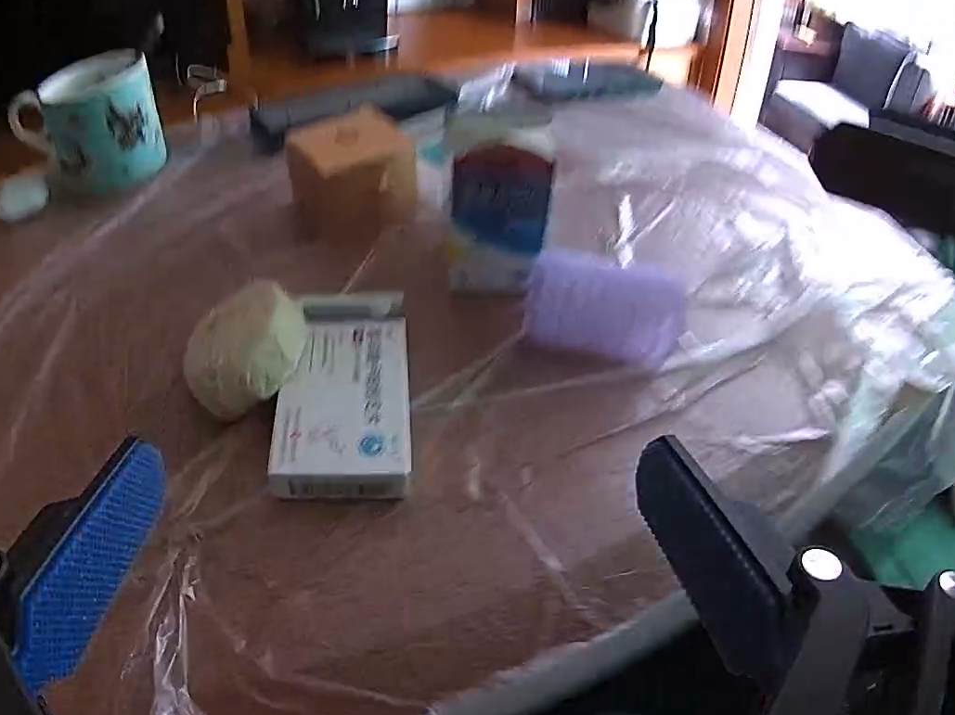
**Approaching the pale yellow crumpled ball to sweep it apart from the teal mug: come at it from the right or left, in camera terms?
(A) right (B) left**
B

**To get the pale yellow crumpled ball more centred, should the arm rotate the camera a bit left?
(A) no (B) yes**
B

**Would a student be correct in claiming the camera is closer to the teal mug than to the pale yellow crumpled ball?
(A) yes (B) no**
B

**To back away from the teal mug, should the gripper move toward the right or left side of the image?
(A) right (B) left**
A

